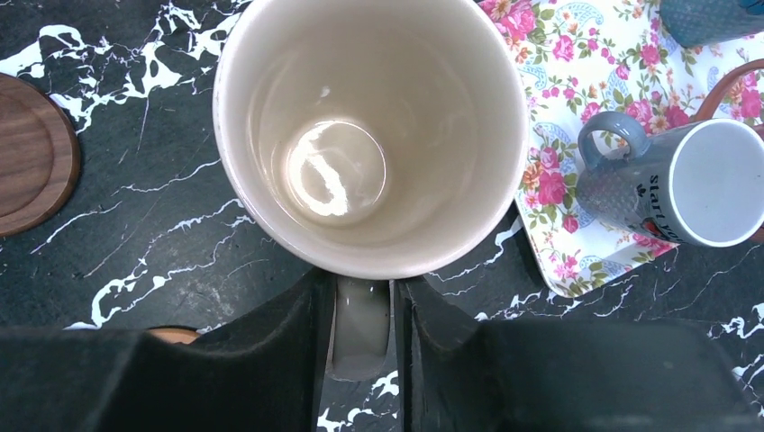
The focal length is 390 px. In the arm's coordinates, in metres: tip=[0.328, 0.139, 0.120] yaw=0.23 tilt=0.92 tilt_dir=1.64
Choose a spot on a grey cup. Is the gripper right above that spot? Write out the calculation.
Grey cup: pixel (671, 184)
Spot straight below the gripper: (362, 266)
Error right in the image ≈ 0.165 m
Error up in the image ≈ 0.036 m
Image right, in the arm's axes = (cos(yaw), sin(yaw)) = (cos(0.23), sin(0.23)) = (0.974, 0.228)
Image up, in the arm's axes = (-sin(yaw), cos(yaw)) = (-0.228, 0.974)
Move = error right × image right + error up × image up = 0.165 × (0.974, 0.228) + 0.036 × (-0.228, 0.974) = (0.153, 0.073) m
New position = tip + move = (0.328, 0.139) + (0.153, 0.073) = (0.481, 0.212) m
Distance to move = √(0.153² + 0.073²) = 0.170 m
Lined up (within 0.02 m)? 0.170 ≥ 0.02, so no
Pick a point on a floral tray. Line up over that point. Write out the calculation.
Floral tray: pixel (550, 194)
Spot straight below the gripper: (362, 266)
Error right in the image ≈ 0.156 m
Error up in the image ≈ 0.038 m
Image right, in the arm's axes = (cos(yaw), sin(yaw)) = (cos(0.23), sin(0.23)) = (0.974, 0.228)
Image up, in the arm's axes = (-sin(yaw), cos(yaw)) = (-0.228, 0.974)
Move = error right × image right + error up × image up = 0.156 × (0.974, 0.228) + 0.038 × (-0.228, 0.974) = (0.143, 0.073) m
New position = tip + move = (0.328, 0.139) + (0.143, 0.073) = (0.471, 0.212) m
Distance to move = √(0.143² + 0.073²) = 0.161 m
Lined up already (within 0.02 m)? 0.161 ≥ 0.02, so no
